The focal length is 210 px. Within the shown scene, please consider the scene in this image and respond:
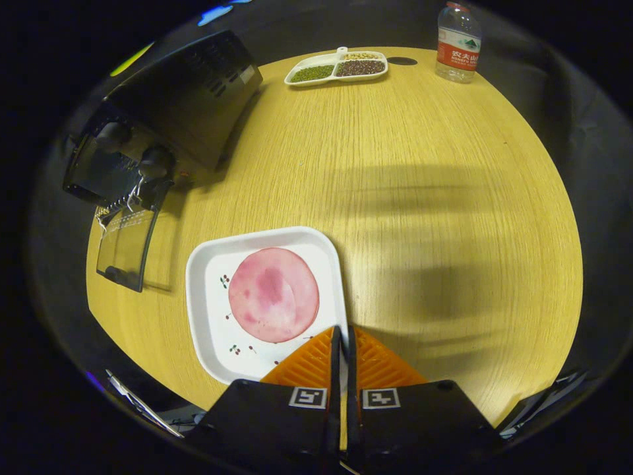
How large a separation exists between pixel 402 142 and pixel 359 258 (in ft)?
0.42

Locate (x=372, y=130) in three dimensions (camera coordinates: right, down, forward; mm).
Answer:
(51, -124, 181)

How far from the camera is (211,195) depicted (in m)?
0.21

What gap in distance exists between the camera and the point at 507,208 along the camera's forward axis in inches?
4.82

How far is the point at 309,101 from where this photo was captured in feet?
0.74

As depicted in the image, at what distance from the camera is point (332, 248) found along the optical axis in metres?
0.14

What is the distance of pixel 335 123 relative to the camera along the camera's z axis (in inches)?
7.77

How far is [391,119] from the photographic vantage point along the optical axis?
180mm

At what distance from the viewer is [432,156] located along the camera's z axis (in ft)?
0.51

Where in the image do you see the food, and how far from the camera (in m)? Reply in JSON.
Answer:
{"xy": [273, 295], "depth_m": 0.153}

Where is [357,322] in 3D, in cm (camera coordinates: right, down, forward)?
(2.6, 6.8, 13.5)

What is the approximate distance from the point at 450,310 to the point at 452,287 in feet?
0.06

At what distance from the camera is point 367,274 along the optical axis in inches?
5.64

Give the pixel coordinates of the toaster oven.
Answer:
(166, 111)

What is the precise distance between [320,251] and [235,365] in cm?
14.8

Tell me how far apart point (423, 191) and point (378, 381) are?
153 millimetres

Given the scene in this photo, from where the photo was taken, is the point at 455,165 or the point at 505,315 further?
the point at 455,165

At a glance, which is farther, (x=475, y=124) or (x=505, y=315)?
(x=475, y=124)
